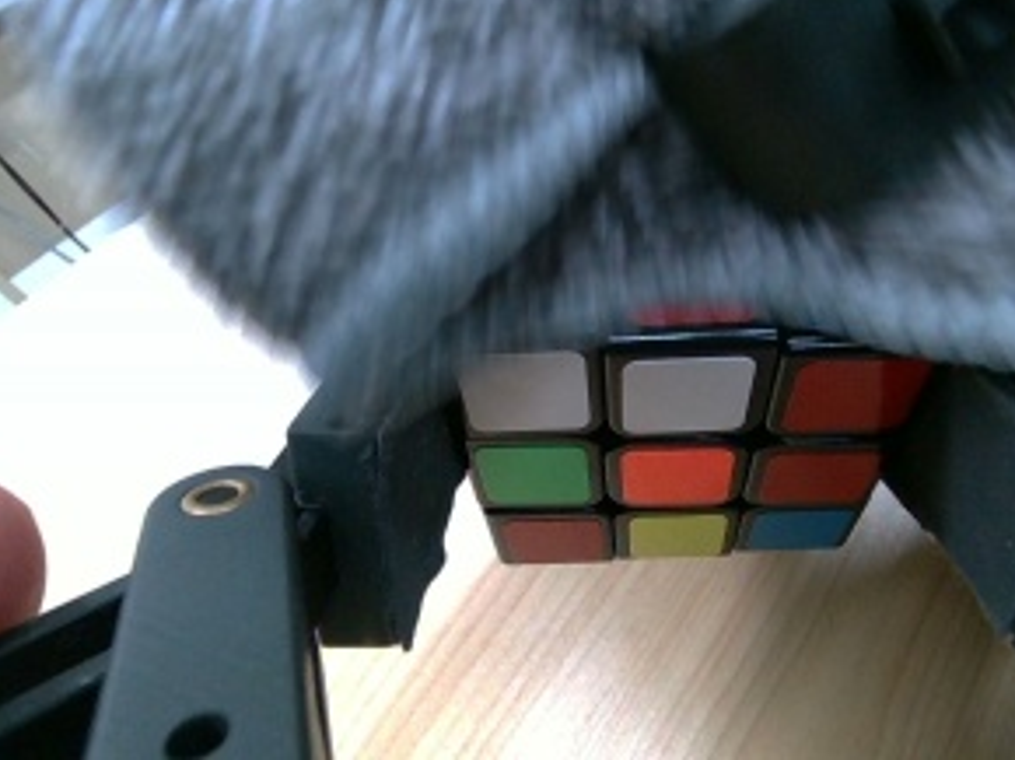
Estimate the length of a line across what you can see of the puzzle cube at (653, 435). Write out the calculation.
Actual span ≈ 6.5 cm
Edge pixels: (471, 448), (904, 419)
Span in the image = sqrt((904 - 471)^2 + (448 - 419)^2) = 434 px
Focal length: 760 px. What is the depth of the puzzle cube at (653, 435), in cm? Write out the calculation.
Depth = focal length * actual span / span in the image = 760 * 6.5 / 434 = 11.4 cm
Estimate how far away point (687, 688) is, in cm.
16.4
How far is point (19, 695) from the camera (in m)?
0.07
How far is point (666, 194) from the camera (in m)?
0.07
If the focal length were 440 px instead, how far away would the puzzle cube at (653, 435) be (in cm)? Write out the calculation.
Depth = focal length * actual span / span in the image = 440 * 6.5 / 434 = 6.6 cm
